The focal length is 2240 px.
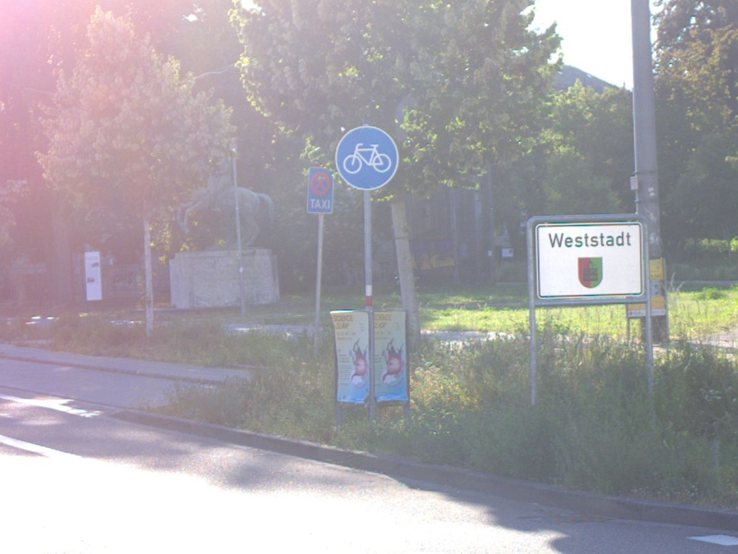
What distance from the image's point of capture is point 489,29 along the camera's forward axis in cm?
2776

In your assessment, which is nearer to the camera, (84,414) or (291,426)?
(291,426)

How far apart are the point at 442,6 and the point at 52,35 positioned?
50718 millimetres

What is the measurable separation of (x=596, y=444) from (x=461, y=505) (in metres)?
1.19

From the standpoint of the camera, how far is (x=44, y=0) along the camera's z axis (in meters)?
73.9

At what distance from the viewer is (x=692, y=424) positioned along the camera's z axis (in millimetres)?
18320

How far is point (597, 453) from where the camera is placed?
1558cm

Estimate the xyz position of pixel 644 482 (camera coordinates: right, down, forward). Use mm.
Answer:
(1884, 1395, 15276)

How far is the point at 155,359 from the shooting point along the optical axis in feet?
131

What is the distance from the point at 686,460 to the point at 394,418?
5329mm

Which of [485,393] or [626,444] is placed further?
[485,393]

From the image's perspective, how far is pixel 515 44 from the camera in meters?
28.0

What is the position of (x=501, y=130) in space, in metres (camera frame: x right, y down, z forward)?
(1.66, -1.83, 28.07)

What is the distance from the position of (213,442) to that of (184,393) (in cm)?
830

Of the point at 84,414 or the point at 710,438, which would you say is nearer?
the point at 710,438

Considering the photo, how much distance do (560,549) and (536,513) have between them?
2205 millimetres

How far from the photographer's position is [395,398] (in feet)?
68.0

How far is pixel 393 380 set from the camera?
20.7 meters

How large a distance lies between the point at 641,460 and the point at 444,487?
2.62 m

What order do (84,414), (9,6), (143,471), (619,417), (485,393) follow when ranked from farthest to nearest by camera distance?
(9,6), (84,414), (485,393), (143,471), (619,417)

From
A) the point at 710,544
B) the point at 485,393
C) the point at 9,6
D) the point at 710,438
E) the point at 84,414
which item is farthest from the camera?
the point at 9,6

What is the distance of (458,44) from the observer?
92.6ft

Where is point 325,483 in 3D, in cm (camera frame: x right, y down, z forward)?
(-35, 165, 1796)
